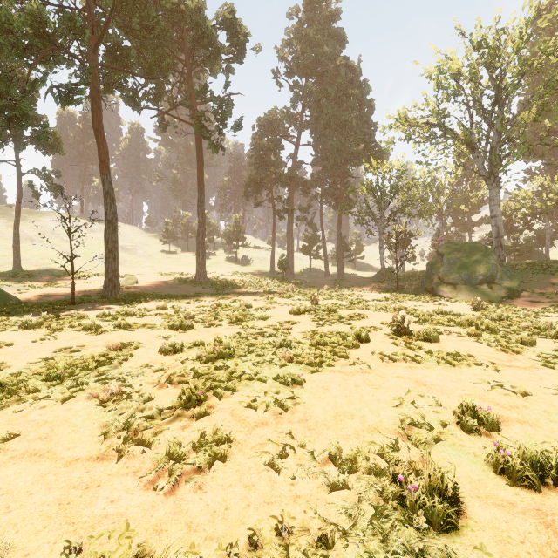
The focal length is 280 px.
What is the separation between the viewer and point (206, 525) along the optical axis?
2467 millimetres

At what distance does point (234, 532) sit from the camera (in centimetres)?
241

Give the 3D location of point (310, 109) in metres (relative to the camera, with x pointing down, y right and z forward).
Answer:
(-27.07, 5.08, 44.53)

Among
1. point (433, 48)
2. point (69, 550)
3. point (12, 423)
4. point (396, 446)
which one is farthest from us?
point (433, 48)

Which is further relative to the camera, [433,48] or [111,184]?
[433,48]

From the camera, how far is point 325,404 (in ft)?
15.1

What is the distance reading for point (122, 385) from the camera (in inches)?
201

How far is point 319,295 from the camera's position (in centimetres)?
2027

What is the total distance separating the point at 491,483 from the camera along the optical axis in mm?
2945

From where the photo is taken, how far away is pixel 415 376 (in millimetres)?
5785

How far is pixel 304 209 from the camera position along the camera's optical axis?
44.5 metres

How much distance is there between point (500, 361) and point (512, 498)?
520 cm

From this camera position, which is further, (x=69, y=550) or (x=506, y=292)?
(x=506, y=292)

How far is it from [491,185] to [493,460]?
30.0 metres

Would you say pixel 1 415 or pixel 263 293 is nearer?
pixel 1 415

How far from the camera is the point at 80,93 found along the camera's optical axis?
17.4 metres

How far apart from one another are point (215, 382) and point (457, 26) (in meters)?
30.7

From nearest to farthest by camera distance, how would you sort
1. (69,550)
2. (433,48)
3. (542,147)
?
(69,550) → (433,48) → (542,147)

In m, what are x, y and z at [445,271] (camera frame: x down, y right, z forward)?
(-0.62, 13.87, 23.30)

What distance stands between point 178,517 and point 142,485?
622 mm

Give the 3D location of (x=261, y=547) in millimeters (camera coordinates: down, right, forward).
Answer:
(2175, -145, 2256)

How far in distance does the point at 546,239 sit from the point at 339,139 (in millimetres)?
31689

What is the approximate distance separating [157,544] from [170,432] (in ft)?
4.86
